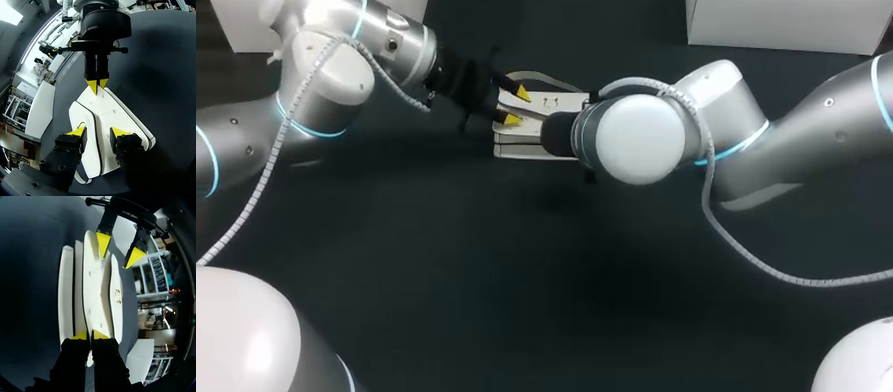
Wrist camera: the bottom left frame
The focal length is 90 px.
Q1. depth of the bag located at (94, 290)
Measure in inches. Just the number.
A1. 4.6

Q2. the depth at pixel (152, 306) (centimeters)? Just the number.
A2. 234.5

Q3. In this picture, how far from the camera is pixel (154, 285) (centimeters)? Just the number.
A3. 220.8

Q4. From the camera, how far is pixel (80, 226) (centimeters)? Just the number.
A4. 19.1

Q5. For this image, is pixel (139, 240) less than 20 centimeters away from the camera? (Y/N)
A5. Y

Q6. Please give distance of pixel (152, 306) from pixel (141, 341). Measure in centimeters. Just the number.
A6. 230.0

